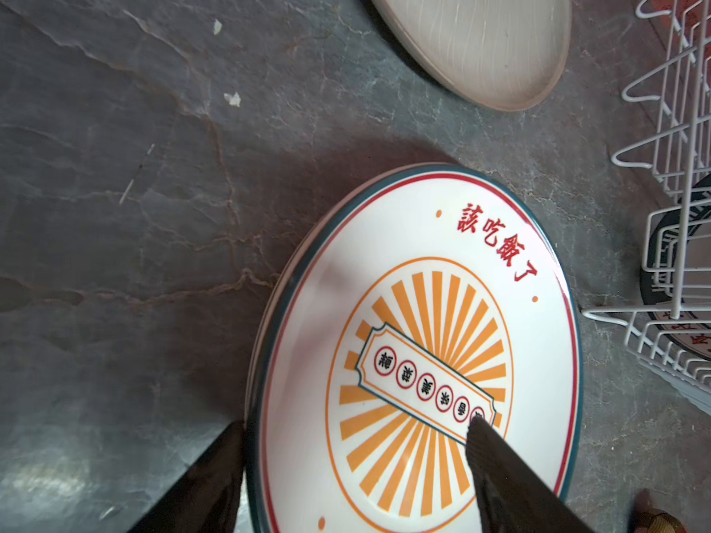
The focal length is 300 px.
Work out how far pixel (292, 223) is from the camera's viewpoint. From the lens, pixel (292, 223) is about 14.1 cm away.
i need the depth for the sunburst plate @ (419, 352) Seen from the camera, the sunburst plate @ (419, 352) lies at a depth of 15.4 cm.
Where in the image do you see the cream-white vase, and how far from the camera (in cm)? I can't tell, because I don't see any cream-white vase.
